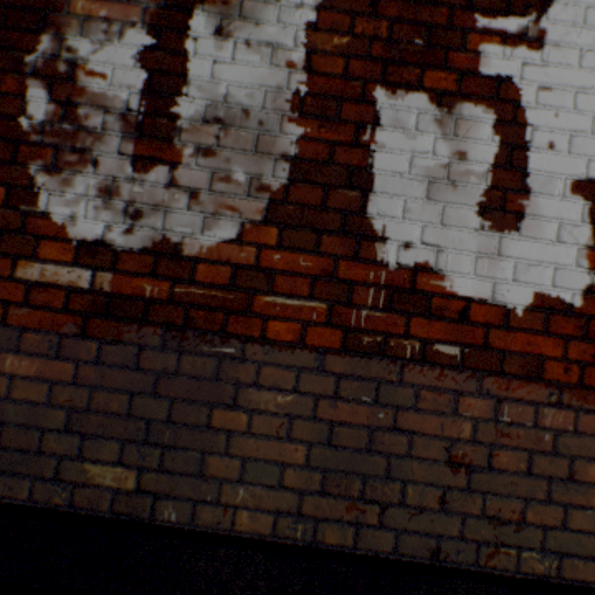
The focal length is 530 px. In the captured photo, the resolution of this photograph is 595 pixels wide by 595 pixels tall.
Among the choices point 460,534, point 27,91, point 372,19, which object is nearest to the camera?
point 460,534

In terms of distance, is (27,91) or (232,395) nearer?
(232,395)

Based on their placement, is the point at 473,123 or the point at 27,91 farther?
the point at 27,91

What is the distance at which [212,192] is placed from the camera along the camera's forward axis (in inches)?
86.5

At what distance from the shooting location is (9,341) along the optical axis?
2273 mm

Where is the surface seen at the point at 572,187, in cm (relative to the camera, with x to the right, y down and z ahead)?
(111, -44, 198)

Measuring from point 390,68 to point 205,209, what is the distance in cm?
94

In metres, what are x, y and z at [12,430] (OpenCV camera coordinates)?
(-1.07, 0.51, 2.25)

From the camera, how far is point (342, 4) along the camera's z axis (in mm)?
2169

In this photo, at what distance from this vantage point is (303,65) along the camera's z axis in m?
2.18

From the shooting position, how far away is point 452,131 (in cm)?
207

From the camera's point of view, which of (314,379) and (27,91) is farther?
(27,91)

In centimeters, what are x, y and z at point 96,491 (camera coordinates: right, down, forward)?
(-75, 74, 218)

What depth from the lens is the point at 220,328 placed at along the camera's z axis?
2155 millimetres

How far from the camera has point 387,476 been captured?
202 cm

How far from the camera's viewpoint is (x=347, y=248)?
2.10 meters

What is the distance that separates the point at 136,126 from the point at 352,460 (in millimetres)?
1588

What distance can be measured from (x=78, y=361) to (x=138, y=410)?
1.00ft

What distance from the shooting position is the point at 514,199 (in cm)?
201

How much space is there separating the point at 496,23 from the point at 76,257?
1.94m

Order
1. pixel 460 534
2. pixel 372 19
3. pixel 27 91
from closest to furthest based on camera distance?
pixel 460 534, pixel 372 19, pixel 27 91

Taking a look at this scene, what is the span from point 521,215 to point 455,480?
1.07 meters

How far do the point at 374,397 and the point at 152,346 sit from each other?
89 centimetres
